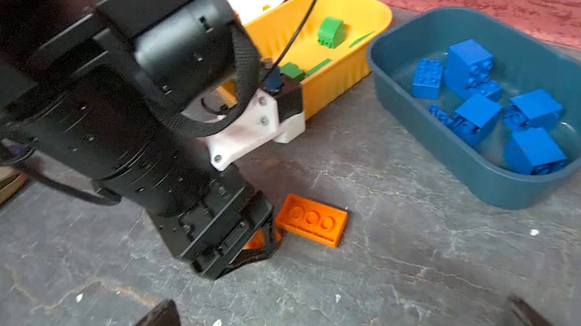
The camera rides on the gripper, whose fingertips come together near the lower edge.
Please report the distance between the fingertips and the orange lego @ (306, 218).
0.223 m

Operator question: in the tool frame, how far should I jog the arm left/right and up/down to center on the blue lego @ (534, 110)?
0.210 m to the right, then 0.042 m down

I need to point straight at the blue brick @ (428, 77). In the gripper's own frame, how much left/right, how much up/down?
0.122 m to the right, then 0.036 m down

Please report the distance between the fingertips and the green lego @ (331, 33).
0.440 m

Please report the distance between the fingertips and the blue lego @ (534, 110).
0.326 m

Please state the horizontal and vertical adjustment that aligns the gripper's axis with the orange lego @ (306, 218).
0.024 m to the left, then 0.122 m down

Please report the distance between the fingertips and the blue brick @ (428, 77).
0.353 m

